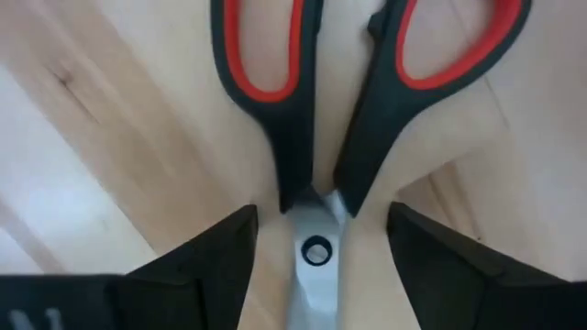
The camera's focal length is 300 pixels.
> From the surface at <531, 282>, how far is the surface at <157, 173>?
approx. 0.099 m
> Could you figure out which of the surface at <340, 74> and the surface at <531, 282> is farther away?
the surface at <340, 74>
> Work out how far the surface at <154, 45> is from the camera's viewpoint.
approx. 0.086 m
> Give the 3D distance separating the surface at <421, 37> and the surface at <315, 262>.
approx. 0.077 m
> What distance is the surface at <157, 173> from the camera at?
approx. 0.095 m
> distance camera the surface at <470, 146>
approx. 0.091 m
> Let me know the depth of the surface at <315, 262>.
approx. 0.102 m
